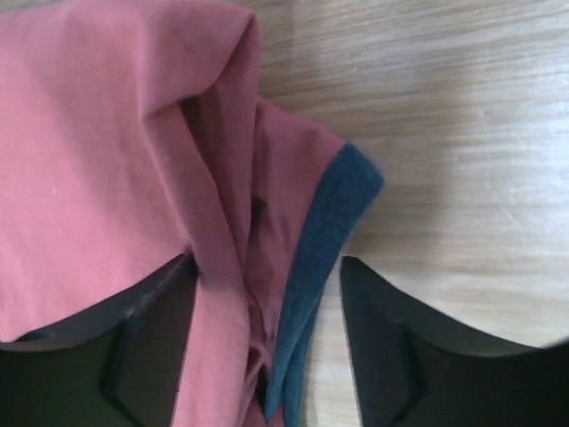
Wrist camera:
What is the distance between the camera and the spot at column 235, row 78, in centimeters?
Approximately 12.5 cm.
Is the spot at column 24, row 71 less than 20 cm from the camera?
yes
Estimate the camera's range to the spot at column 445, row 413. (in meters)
I'd say 0.063 m.
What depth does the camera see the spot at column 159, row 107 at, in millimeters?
Approximately 121 mm.
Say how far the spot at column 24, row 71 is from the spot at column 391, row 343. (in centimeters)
My estimate is 14.4 cm.
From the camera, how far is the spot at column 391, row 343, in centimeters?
Maybe 8.9 cm.
